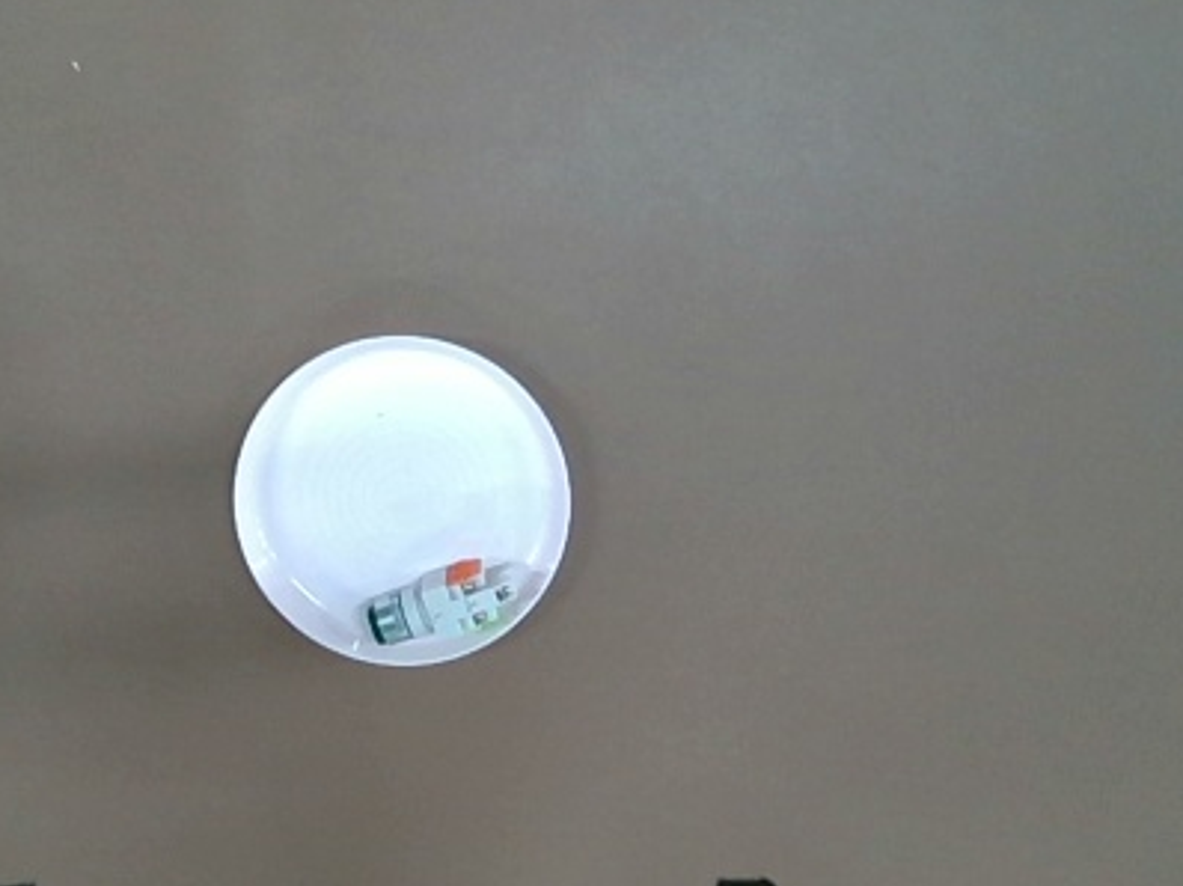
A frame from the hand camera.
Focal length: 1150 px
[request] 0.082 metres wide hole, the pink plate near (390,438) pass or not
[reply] No.
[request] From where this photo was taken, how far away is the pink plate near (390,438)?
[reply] 639 millimetres.
